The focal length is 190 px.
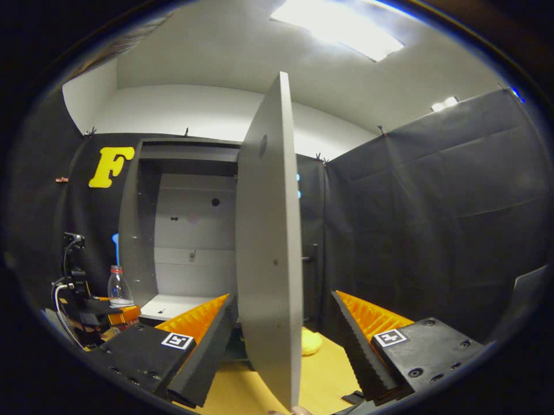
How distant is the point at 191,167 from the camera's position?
0.645 meters

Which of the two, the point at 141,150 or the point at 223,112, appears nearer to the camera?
the point at 141,150

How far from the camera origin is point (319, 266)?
3.682 ft

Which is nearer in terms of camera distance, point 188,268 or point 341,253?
point 188,268

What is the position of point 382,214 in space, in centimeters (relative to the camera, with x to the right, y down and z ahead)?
(56.4, 4.1, 87.1)

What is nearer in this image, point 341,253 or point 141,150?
point 141,150

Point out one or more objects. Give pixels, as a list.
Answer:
- cabinet door [270,248]

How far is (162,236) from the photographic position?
2.172 feet

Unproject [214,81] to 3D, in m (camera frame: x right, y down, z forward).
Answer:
(-0.725, -1.634, 1.559)

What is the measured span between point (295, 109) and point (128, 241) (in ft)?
6.858

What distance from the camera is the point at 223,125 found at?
1.515 metres

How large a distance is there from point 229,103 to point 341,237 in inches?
70.46

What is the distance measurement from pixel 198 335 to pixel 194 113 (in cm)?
194.1

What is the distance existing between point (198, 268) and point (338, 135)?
2087mm

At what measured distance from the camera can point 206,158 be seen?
0.565 meters

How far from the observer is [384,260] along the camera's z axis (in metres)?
0.798

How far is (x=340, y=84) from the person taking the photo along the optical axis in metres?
1.551

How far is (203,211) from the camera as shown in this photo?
29.64 inches
